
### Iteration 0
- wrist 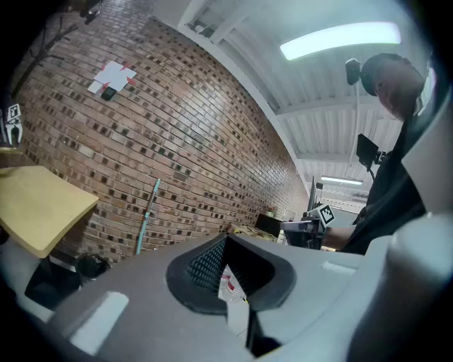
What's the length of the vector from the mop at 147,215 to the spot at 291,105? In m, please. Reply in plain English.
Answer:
Roughly 2.510 m.

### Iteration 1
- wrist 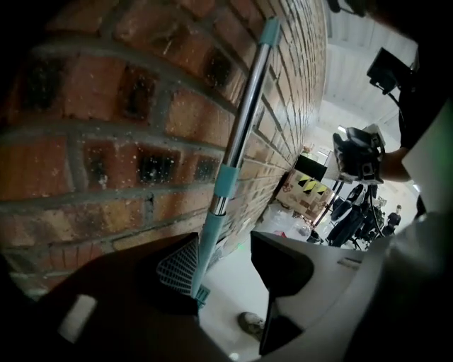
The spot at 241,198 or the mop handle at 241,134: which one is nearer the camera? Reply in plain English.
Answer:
Going with the mop handle at 241,134.
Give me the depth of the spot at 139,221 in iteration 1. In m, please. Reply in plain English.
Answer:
Somewhere near 0.111 m.
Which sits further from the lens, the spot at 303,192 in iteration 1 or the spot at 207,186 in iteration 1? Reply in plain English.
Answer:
The spot at 303,192 in iteration 1.
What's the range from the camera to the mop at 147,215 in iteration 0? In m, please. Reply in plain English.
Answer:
I'd estimate 0.658 m.
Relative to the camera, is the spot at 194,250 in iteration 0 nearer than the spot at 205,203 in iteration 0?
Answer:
yes
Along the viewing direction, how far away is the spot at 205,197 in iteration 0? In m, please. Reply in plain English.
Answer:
It's roughly 1.018 m from the lens.
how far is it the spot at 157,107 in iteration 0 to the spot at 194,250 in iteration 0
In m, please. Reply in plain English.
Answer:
I'd say 0.976 m.
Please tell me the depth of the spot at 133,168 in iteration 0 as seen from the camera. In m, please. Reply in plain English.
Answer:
Roughly 0.613 m from the viewpoint.
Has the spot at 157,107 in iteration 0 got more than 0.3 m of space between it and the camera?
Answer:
yes
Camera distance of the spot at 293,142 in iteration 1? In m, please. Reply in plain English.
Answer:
Its depth is about 0.599 m.
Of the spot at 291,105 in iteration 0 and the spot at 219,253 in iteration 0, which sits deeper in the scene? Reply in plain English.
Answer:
The spot at 291,105 in iteration 0 is the farther one.
